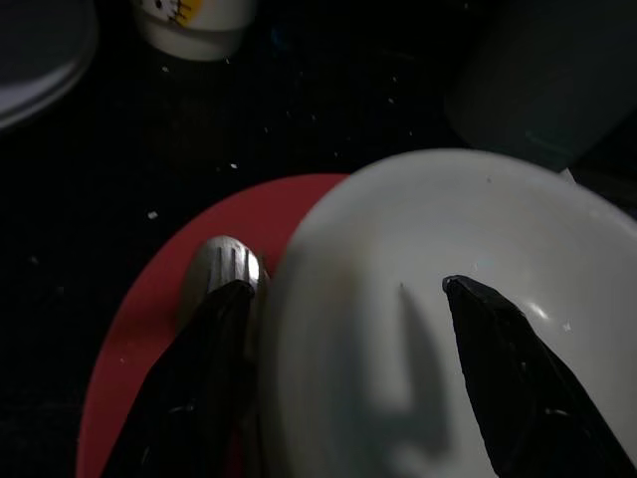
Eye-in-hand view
What's the front-to-back distance from the point at x=302, y=279 to the point at x=406, y=198, relative to the camera?
Options: 6.5 centimetres | 3.5 centimetres
3.5 centimetres
Estimate the distance between the camera and the point at x=270, y=204.
Options: 10.3 centimetres | 17.7 centimetres
17.7 centimetres
What distance is the point at x=613, y=268 from the camera at?
Options: 128.0 centimetres | 30.9 centimetres | 62.9 centimetres | 15.2 centimetres
15.2 centimetres
Is the point at x=591, y=195 set back farther from the camera than the point at x=420, y=420?
Options: No | Yes
Yes
Estimate how far from the lens the point at x=494, y=436 is.
Options: 8.1 centimetres | 5.7 centimetres | 4.0 centimetres
8.1 centimetres
